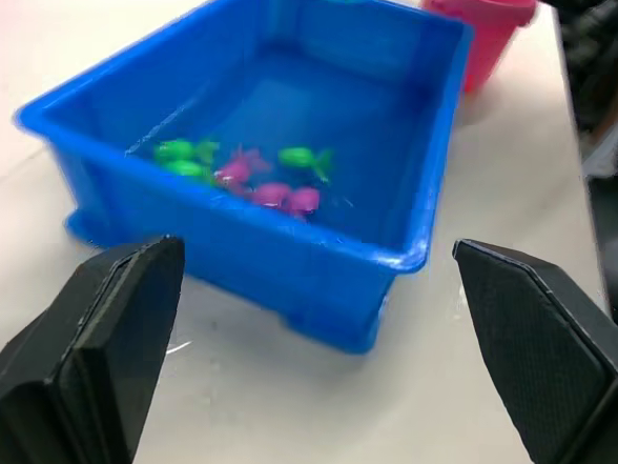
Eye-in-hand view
depth from camera for the point at (329, 148)
Use millimetres.
About 309mm.
Please compute the straight-line distance between the point at (601, 354) and the point at (562, 461). Use millimetres.
About 20mm.
Estimate the true distance between the point at (487, 329) and the point at (472, 253). Use millimetres.
About 17mm.
Which of the point at (487, 329) and the point at (601, 354) is at the greater distance from the camera?
The point at (487, 329).
Estimate depth: the point at (502, 345). Use millimetres.
About 80mm.
what depth is the point at (115, 230) at
Use millimetres.
About 216mm.
